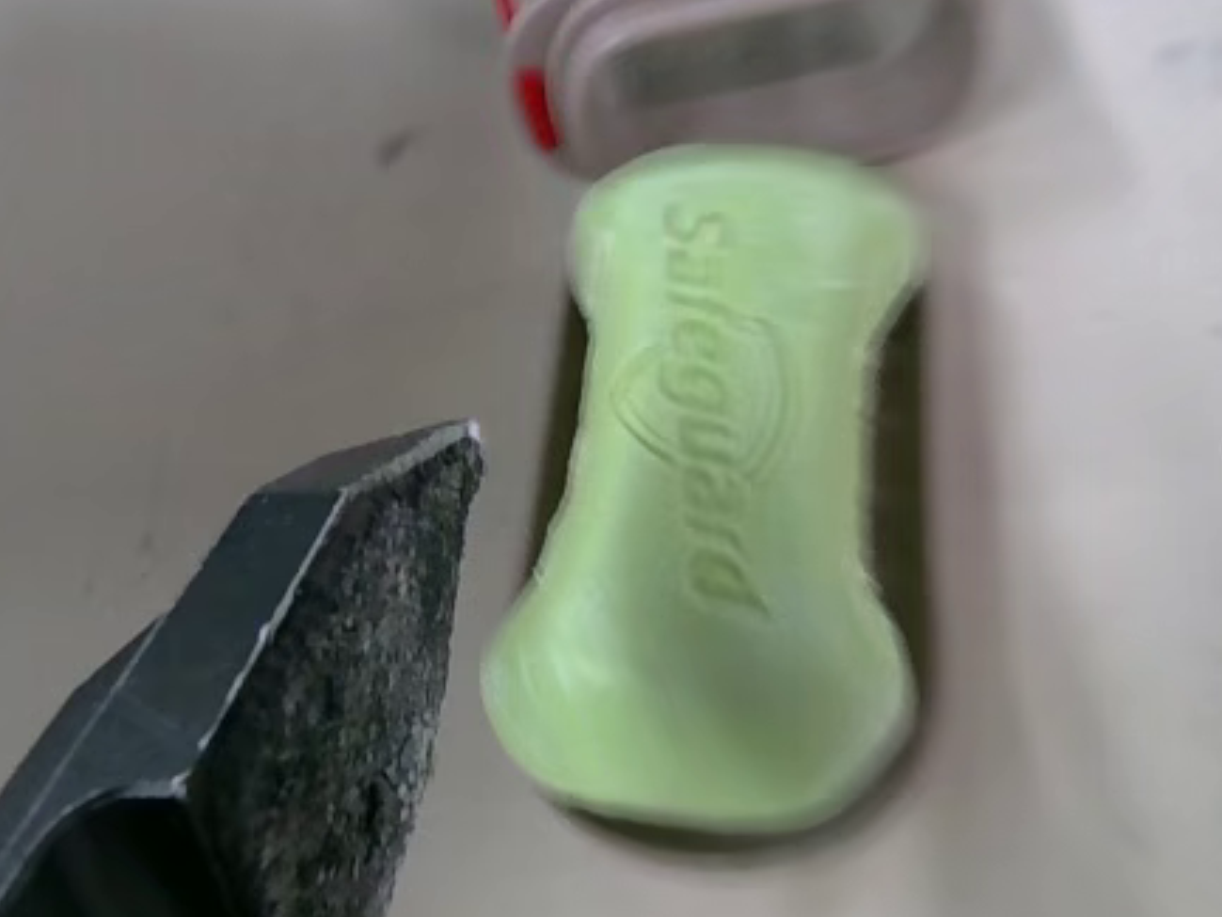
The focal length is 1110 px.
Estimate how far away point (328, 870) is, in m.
0.07
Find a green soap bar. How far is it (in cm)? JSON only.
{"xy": [698, 667], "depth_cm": 12.2}
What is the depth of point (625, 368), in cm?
13.9
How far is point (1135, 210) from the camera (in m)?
0.18
